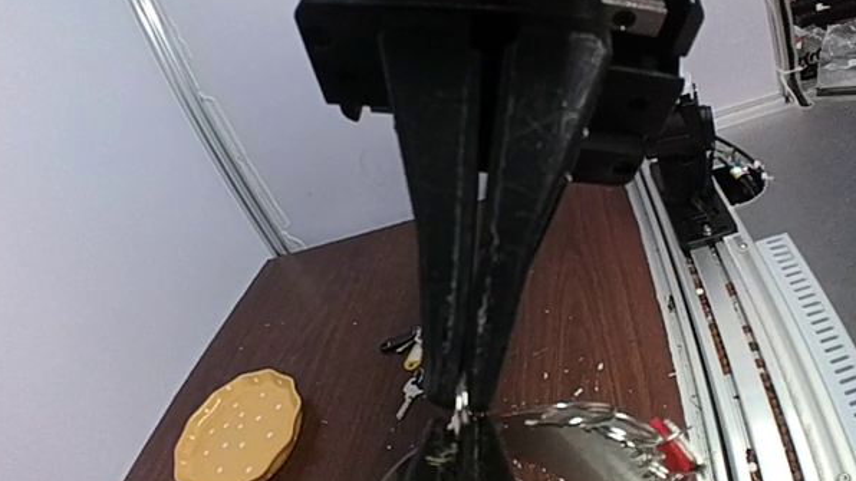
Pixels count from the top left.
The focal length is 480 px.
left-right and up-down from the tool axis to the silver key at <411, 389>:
Left 2 inches, then down 12 inches
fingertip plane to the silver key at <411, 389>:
11 inches
